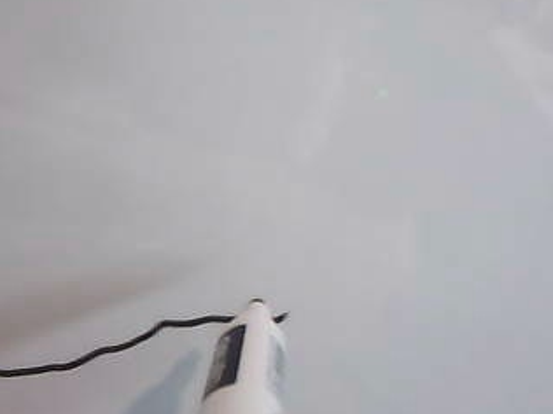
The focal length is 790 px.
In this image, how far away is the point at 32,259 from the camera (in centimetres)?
24.9

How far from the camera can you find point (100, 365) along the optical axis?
0.26 m

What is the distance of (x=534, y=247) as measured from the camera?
0.23m

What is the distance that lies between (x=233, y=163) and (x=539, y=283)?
0.10 meters

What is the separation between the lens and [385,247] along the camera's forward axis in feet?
0.76

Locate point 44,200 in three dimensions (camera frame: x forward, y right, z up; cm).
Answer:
(24.3, -7.1, 0.2)

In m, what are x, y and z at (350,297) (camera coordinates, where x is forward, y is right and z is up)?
(0.238, 0.022, -0.027)

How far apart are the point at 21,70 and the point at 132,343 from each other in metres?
0.09

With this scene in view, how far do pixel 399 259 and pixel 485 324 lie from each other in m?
0.03

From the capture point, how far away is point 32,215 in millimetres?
245

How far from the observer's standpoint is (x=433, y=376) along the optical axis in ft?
0.80

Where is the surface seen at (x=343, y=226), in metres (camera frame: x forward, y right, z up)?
(0.232, 0.020, -0.006)

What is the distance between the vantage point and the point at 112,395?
26.5 centimetres

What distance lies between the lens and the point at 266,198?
0.770 feet

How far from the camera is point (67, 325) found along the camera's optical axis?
0.26 m

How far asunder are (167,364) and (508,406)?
0.11 meters

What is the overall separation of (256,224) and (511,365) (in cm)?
8.7
